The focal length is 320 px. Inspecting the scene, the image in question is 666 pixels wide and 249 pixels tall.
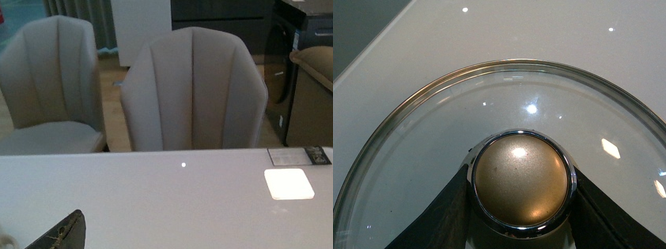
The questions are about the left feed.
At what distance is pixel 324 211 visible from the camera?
0.574 meters

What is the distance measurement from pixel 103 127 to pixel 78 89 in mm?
209

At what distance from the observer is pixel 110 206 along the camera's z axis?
0.624 m

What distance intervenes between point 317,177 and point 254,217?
20.4 cm

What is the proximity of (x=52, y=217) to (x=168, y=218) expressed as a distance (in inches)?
8.72

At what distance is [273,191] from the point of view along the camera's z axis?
2.073 ft

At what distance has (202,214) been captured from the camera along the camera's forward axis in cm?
58.6

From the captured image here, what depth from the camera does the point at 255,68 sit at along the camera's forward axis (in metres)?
1.003

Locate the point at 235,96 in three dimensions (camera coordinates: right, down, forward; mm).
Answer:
(225, -89, 1015)

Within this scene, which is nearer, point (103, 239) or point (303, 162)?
point (103, 239)

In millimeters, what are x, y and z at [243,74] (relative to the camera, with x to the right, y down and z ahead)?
(242, -157, 995)

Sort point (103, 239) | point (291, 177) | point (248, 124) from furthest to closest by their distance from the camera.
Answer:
point (248, 124), point (291, 177), point (103, 239)

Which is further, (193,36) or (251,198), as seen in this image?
(193,36)

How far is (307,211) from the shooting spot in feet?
1.893

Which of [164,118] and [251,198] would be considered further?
[164,118]

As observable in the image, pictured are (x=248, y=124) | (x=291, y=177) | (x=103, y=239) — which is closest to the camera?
(x=103, y=239)

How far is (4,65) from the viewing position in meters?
1.369

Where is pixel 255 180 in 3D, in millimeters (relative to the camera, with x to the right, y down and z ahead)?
(195, 124, 670)

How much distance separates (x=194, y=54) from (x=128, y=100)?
26.1cm

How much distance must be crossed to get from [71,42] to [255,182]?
3.200ft

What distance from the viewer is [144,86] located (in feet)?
3.364

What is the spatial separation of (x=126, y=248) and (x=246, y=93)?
0.648 metres

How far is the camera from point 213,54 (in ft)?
3.347
